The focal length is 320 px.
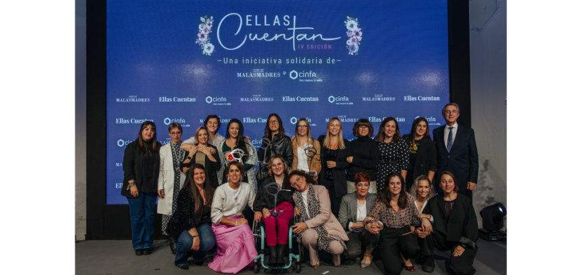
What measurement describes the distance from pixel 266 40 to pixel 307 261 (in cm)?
310

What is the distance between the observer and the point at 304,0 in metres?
4.76

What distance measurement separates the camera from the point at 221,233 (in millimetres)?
3346

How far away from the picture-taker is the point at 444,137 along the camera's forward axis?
13.1 ft

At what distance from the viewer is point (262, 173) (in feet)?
12.8

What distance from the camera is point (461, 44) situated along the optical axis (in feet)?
15.3

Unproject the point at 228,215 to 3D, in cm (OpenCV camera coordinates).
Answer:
(-67, 84, 343)

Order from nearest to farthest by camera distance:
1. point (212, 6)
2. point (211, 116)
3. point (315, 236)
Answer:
point (315, 236) < point (211, 116) < point (212, 6)

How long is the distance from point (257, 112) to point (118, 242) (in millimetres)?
2664

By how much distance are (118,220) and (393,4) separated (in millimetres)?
5110

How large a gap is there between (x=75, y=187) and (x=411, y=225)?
4.64 meters

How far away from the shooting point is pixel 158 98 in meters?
4.68

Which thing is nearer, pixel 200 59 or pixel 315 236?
pixel 315 236

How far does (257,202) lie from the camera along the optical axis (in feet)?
11.3

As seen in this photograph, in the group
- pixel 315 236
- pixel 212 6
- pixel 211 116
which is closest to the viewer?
pixel 315 236

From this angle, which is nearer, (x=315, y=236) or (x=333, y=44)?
(x=315, y=236)

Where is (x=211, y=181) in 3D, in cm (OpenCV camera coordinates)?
(-96, 53, 385)

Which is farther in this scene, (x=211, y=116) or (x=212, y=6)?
(x=212, y=6)

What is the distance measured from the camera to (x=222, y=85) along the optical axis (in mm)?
4711

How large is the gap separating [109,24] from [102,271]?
11.2 ft

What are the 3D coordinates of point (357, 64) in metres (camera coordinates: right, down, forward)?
(0.99, -1.08, 4.73)

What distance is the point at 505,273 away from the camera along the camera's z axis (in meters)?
3.25

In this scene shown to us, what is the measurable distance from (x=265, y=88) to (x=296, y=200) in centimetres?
193
